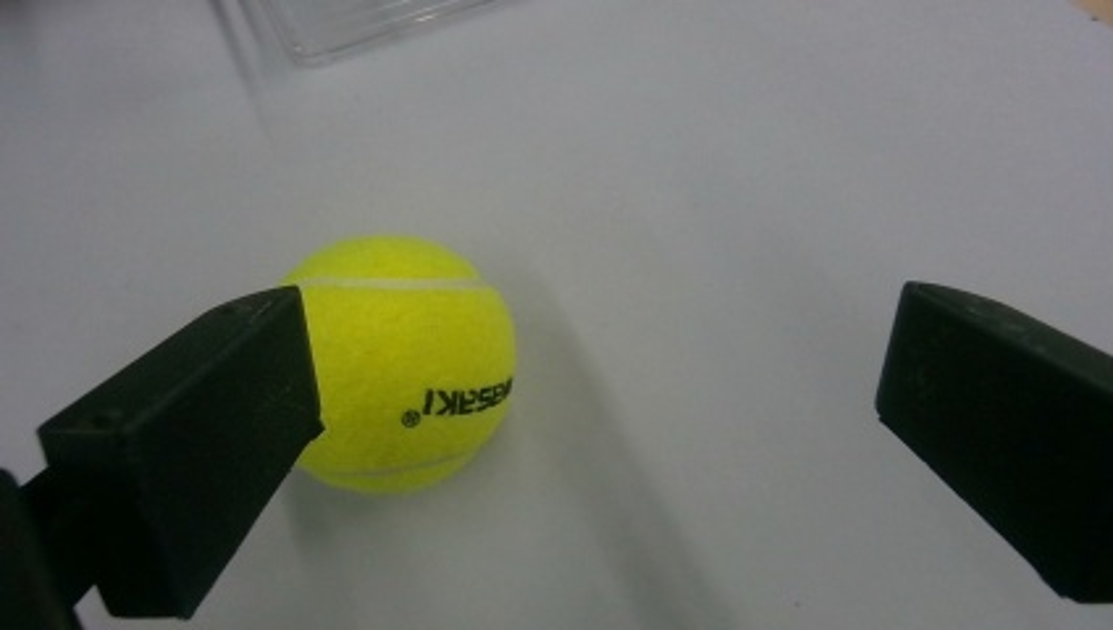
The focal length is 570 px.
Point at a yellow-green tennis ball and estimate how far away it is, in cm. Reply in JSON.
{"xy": [410, 326], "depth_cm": 12.5}
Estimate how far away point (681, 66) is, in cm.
26.1
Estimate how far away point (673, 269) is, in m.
0.208
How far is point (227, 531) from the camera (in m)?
0.067
